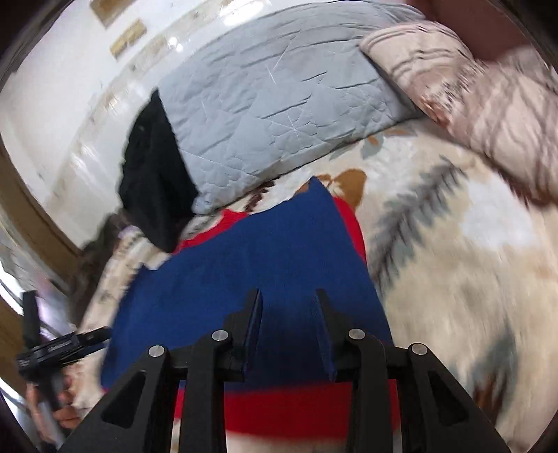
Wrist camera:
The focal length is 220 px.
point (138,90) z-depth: 105.5 centimetres.
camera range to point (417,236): 14.9 centimetres.
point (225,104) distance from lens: 31.3 centimetres.
